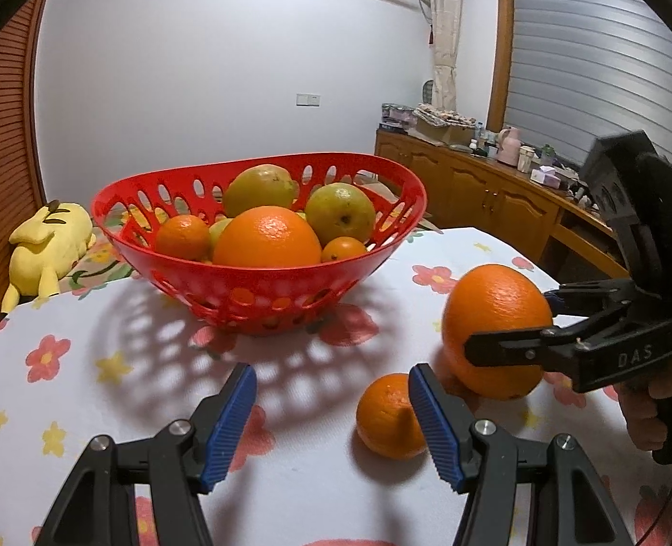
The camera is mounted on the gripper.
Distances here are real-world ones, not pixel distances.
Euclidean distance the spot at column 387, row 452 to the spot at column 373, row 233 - 168 millimeters.
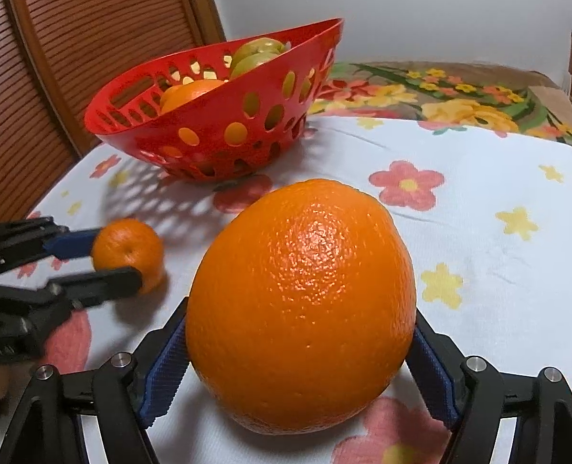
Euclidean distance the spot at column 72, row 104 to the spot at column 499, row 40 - 2226 millimeters.
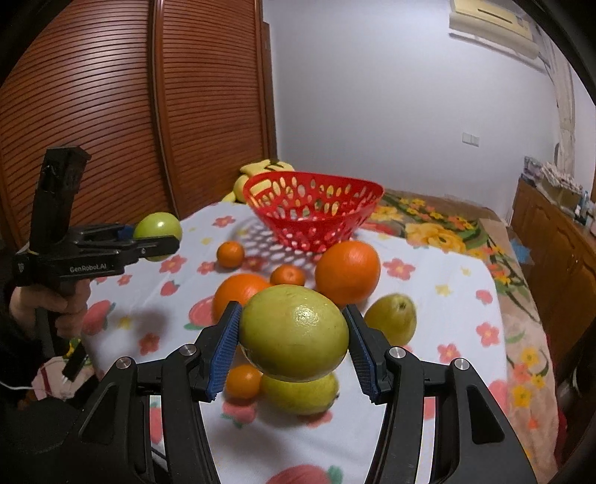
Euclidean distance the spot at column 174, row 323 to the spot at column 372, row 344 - 272 millimeters.
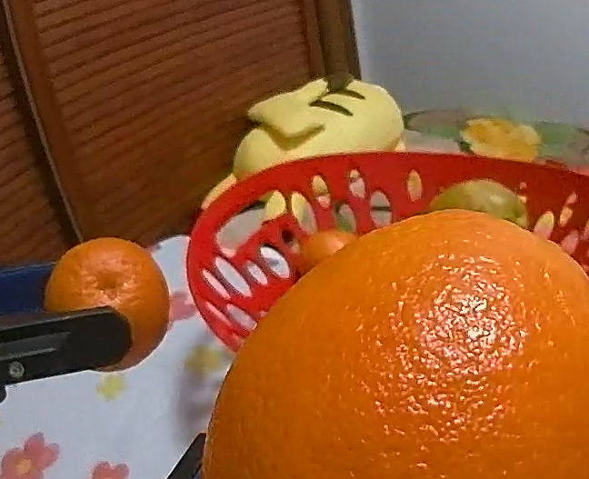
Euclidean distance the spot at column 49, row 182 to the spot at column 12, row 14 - 285 millimeters.
